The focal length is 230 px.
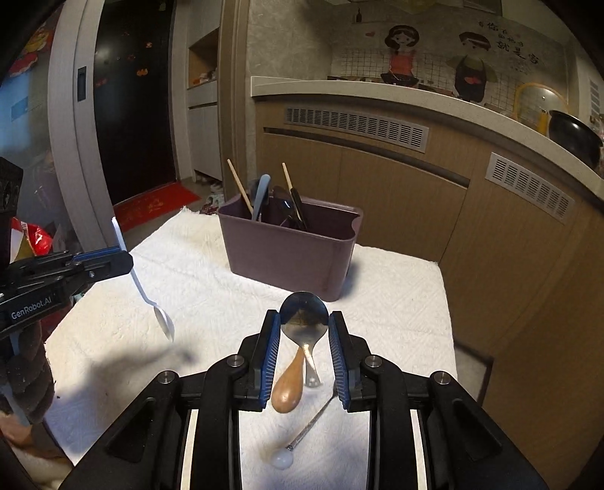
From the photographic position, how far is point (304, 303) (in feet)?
0.407

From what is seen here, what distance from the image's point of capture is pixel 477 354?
26.74 inches

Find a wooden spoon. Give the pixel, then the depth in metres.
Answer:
(289, 388), 0.212 metres

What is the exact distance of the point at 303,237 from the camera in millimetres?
268

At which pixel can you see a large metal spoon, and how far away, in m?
(303, 314), 0.123 m

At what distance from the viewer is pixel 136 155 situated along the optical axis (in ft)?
5.543

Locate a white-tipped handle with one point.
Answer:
(282, 458)

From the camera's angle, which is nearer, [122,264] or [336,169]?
[122,264]

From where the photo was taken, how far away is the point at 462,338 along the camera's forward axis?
2.340ft

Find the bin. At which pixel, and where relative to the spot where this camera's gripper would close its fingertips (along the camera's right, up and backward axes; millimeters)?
[290, 248], offset (-16, 45, -156)

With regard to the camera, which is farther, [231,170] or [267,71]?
[267,71]

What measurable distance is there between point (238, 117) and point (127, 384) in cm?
106.9

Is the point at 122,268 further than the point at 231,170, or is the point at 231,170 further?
the point at 231,170

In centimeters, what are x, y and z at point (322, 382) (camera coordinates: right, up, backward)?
(2.1, -13.8, -22.7)

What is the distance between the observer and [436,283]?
354mm

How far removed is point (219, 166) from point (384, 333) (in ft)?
5.982

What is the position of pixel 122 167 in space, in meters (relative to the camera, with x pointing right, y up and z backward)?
(-1.762, 0.864, -1.631)

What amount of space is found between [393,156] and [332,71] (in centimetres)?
99.0

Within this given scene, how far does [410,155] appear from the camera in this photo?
60.0 centimetres

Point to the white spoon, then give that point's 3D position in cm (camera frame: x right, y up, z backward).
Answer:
[164,320], at (-13.3, -6.2, -18.8)

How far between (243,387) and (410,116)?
0.730 meters

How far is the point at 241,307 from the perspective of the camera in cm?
30.5
